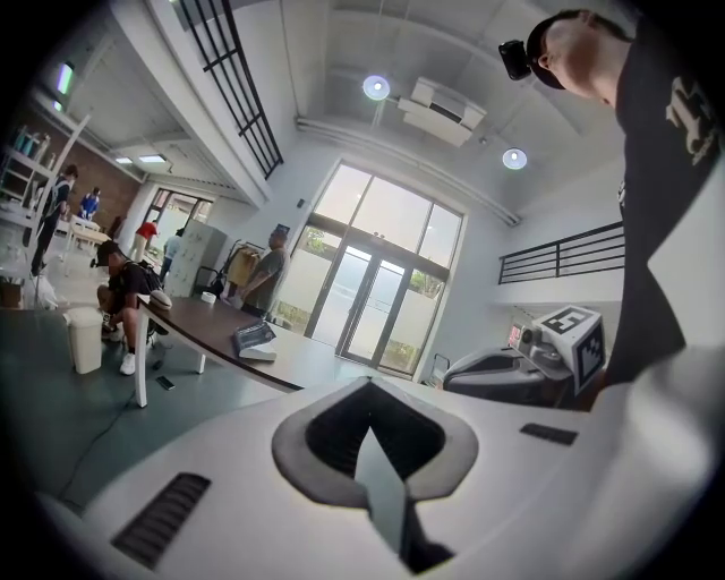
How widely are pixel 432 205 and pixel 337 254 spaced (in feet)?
9.140

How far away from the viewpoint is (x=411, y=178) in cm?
373.4

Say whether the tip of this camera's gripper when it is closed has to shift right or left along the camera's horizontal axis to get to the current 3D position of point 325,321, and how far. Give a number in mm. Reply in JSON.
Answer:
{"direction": "left", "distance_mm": 908}

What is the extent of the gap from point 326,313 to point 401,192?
3529mm

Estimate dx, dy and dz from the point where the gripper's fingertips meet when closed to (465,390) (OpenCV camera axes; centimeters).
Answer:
(9.4, 5.0, 4.1)

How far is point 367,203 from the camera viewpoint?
3873 millimetres

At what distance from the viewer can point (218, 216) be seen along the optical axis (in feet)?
10.266

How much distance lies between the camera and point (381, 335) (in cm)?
369.0

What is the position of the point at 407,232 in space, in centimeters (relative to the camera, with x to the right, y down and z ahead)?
(94.7, -143.0, 393.8)

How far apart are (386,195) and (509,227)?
11.873ft

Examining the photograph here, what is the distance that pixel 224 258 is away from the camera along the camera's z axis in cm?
308.8

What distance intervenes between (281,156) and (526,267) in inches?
248.66

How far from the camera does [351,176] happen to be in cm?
387.5

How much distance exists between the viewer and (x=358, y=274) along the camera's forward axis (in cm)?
372.9

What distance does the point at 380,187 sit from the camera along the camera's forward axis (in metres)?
3.947

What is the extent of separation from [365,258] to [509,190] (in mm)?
4520

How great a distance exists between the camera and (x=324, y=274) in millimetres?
3639

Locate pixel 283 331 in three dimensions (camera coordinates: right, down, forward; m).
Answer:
(-0.689, 0.322, 1.307)

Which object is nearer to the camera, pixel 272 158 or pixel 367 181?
pixel 272 158

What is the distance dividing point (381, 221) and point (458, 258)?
202.3 cm

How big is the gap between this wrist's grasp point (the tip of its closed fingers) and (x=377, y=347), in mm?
3743

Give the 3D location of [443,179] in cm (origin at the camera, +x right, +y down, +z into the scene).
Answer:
(185.9, -277.6, 357.1)

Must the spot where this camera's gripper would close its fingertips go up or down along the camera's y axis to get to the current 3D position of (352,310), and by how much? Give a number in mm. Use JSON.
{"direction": "down", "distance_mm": 352}
